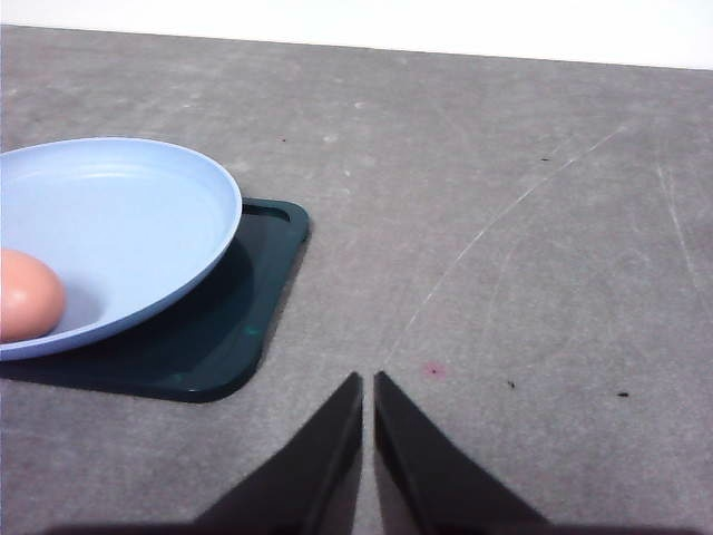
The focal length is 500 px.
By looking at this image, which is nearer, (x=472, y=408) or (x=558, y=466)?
(x=558, y=466)

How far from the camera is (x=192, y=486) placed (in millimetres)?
200

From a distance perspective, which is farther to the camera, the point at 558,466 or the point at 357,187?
the point at 357,187

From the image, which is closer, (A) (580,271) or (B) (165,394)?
(B) (165,394)

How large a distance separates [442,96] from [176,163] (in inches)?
12.15

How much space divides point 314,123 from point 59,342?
0.320 meters

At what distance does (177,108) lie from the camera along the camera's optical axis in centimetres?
48.9

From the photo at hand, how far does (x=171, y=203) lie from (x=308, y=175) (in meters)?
0.108

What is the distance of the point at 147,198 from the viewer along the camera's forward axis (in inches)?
13.40

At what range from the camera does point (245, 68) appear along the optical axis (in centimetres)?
58.6

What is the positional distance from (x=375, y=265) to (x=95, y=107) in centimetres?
34.9

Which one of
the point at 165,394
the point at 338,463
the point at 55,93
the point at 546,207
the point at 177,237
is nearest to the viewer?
the point at 338,463

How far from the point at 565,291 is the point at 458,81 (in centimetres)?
36.0

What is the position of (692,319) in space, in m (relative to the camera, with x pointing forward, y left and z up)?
(0.287, -0.185, -0.030)

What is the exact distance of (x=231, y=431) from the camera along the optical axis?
0.722 feet

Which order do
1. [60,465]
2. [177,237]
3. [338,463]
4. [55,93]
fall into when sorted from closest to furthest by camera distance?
[338,463]
[60,465]
[177,237]
[55,93]

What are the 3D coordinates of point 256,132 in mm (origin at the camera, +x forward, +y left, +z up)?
(455, 98, 121)

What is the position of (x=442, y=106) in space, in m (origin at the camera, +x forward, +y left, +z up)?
(0.520, -0.079, 0.165)

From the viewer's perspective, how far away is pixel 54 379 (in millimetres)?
233

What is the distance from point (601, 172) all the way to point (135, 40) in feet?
1.911

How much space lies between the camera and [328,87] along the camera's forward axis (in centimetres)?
55.1

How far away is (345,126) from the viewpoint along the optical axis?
1.552ft

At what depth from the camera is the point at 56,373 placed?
23.3 cm
